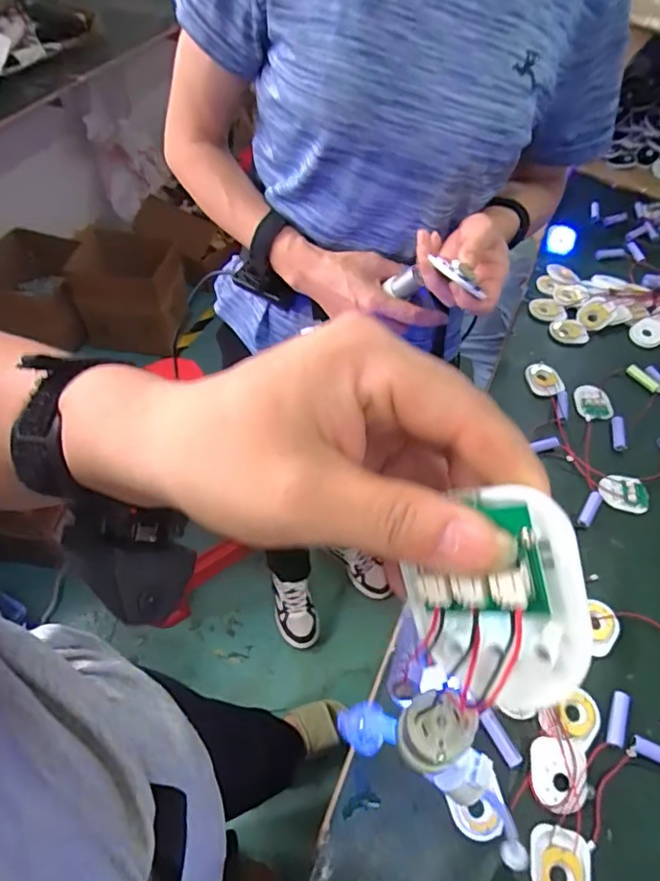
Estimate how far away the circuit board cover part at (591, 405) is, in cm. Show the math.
Edges: (574, 404), (612, 404)
Physical span ≈ 5.4 cm
Apparent span = 612 − 574 = 38 px
Focal length ≈ 550 px
Distance from the camera = focal length × physical span ÷ apparent span = 550 × 5.4 ÷ 38 = 78.2 cm
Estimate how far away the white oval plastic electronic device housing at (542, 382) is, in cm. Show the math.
Edges: (525, 380), (562, 380)
Physical span ≈ 5.4 cm
Apparent span = 562 − 525 = 37 px
Distance from the camera = focal length × physical span ÷ apparent span = 550 × 5.4 ÷ 37 = 80.3 cm
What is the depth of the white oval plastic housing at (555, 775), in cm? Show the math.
Edges: (556, 738), (556, 814)
Physical span ≈ 6.9 cm
Apparent span = 814 − 738 = 76 px
Distance from the camera = focal length × physical span ÷ apparent span = 550 × 6.9 ÷ 76 = 49.9 cm
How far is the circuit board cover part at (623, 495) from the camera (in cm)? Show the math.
Edges: (599, 494), (649, 494)
Physical span ≈ 6.3 cm
Apparent span = 649 − 599 = 50 px
Distance from the camera = focal length × physical span ÷ apparent span = 550 × 6.3 ÷ 50 = 69.3 cm
